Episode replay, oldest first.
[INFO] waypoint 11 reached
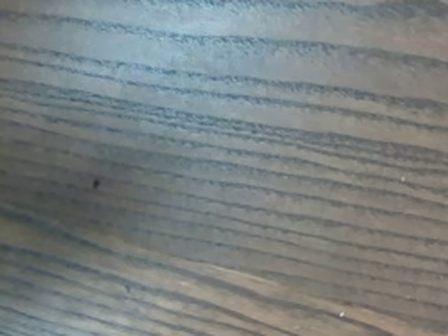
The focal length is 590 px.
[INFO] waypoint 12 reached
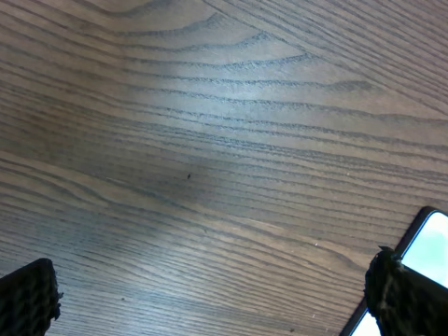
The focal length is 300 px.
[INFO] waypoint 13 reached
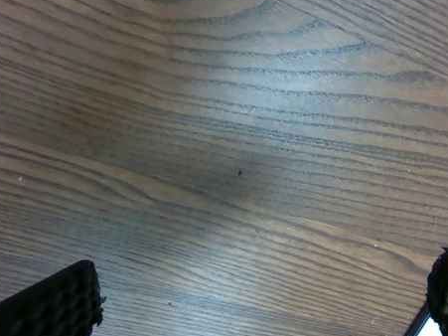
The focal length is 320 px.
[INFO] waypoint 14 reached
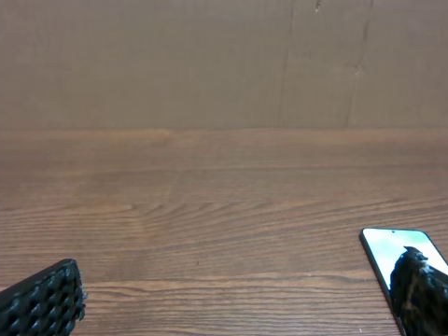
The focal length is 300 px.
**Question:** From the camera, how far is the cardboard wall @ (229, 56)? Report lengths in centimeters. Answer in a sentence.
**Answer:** Relative to the camera, the cardboard wall @ (229, 56) sits at a depth of 56.0 centimeters.

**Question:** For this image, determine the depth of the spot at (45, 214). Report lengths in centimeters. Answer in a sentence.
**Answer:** In camera coordinates, the spot at (45, 214) has a depth of 37.4 centimeters.

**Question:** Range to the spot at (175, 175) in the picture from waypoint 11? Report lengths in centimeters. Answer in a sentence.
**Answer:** The distance from the camera to the spot at (175, 175) in the picture from waypoint 11 is 20.9 centimeters.

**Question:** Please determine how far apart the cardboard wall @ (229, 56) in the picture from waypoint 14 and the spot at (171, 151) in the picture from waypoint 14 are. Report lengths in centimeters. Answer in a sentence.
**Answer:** Between the cardboard wall @ (229, 56) in the picture from waypoint 14 and the spot at (171, 151) in the picture from waypoint 14, the distance is 20.6 centimeters.

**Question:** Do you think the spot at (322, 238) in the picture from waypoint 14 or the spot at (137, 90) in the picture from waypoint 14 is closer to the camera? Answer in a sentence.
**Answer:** Between the spot at (322, 238) in the picture from waypoint 14 and the spot at (137, 90) in the picture from waypoint 14, the one closer to the camera is the spot at (322, 238) in the picture from waypoint 14.

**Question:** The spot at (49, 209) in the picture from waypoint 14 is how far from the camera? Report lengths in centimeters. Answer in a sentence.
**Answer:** Judging by eye, the spot at (49, 209) in the picture from waypoint 14 is 38.3 centimeters from the camera.

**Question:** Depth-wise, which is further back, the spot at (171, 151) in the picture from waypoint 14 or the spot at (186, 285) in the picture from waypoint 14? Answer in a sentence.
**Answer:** Of the spot at (171, 151) in the picture from waypoint 14 and the spot at (186, 285) in the picture from waypoint 14, the more distant from the viewpoint is the spot at (171, 151) in the picture from waypoint 14.

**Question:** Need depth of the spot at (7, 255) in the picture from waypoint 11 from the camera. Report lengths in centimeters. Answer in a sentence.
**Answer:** From where the picture was taken, the spot at (7, 255) in the picture from waypoint 11 is about 19.5 centimeters away.

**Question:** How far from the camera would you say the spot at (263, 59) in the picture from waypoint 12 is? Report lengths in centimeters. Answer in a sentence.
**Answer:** In camera coordinates, the spot at (263, 59) in the picture from waypoint 12 has a depth of 19.8 centimeters.

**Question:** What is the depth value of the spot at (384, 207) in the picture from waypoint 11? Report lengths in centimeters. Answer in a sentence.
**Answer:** The spot at (384, 207) in the picture from waypoint 11 appears at a camera distance of 23.9 centimeters.

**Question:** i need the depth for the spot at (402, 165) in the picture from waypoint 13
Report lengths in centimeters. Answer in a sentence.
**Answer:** The spot at (402, 165) in the picture from waypoint 13 appears at a camera distance of 21.1 centimeters.

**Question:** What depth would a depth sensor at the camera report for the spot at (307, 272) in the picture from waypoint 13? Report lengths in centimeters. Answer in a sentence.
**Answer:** The spot at (307, 272) in the picture from waypoint 13 is at a depth of 22.4 centimeters.

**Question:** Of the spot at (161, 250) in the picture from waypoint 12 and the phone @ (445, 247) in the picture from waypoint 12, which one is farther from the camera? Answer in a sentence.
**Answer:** Of the phone @ (445, 247) in the picture from waypoint 12 and the spot at (161, 250) in the picture from waypoint 12, the one with the larger depth is the phone @ (445, 247) in the picture from waypoint 12.

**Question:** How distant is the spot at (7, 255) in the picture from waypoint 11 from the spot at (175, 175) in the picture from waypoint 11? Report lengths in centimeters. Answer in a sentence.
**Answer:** The distance of the spot at (175, 175) in the picture from waypoint 11 from the spot at (7, 255) in the picture from waypoint 11 is about 6.5 centimeters.

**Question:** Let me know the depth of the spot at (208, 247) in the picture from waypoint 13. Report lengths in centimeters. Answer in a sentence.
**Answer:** Looking through the camera, the spot at (208, 247) in the picture from waypoint 13 is about 21.5 centimeters away.

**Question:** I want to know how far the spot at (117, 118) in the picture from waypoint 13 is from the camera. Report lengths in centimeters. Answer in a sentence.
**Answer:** The estimated depth of the spot at (117, 118) in the picture from waypoint 13 from the camera is 19.3 centimeters.

